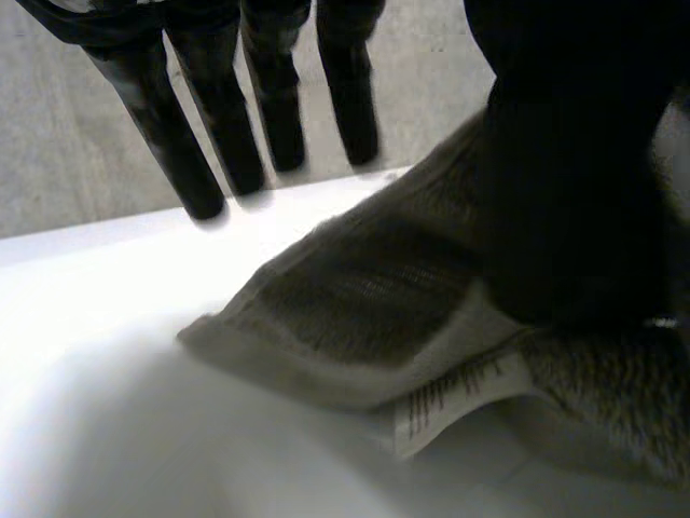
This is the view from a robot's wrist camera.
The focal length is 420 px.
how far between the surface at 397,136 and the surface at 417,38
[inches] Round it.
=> 7 inches
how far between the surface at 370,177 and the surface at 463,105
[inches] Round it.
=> 13 inches
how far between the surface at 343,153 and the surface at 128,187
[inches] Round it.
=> 13 inches
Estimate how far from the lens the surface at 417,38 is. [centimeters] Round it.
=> 77 centimeters
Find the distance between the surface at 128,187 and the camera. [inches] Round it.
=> 21 inches
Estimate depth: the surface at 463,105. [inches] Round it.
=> 35 inches
